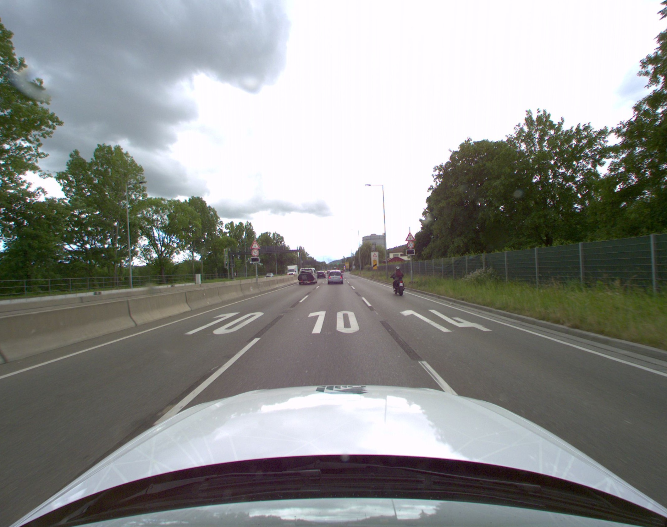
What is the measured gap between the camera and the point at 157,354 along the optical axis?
5.73 metres

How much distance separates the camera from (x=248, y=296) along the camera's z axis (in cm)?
1894

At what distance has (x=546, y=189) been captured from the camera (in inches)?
917

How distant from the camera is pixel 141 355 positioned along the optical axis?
18.5ft

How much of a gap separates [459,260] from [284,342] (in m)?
19.0

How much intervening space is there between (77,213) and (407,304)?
3577 cm

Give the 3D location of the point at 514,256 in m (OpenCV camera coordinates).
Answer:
(9.09, -0.33, 15.24)

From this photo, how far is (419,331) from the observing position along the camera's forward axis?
24.4ft

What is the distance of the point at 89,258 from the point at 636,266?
147 feet

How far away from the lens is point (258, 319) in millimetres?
9733

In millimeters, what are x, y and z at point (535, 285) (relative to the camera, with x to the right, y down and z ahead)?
(7287, 804, 10906)

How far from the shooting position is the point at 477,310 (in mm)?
10625

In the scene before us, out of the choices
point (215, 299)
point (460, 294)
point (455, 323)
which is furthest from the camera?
point (215, 299)

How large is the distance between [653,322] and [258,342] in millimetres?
7596

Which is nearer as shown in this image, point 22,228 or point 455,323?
point 455,323

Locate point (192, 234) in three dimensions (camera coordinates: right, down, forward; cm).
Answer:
(-2590, -523, 5643)

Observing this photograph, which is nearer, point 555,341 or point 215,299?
point 555,341

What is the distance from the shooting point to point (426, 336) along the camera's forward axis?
6.82 m

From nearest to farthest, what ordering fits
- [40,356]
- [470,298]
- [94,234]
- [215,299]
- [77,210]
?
[40,356] → [470,298] → [215,299] → [77,210] → [94,234]

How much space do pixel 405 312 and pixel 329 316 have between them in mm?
2695

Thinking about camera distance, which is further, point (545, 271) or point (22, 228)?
point (22, 228)

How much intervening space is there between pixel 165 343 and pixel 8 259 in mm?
30852

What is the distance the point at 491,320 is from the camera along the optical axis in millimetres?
8685
